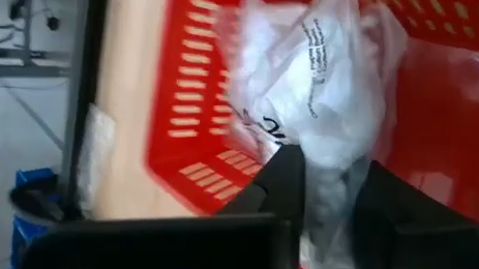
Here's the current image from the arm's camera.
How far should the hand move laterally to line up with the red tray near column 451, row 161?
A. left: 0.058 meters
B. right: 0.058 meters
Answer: B. right: 0.058 meters
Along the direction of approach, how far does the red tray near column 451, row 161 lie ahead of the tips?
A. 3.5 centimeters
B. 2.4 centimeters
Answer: B. 2.4 centimeters
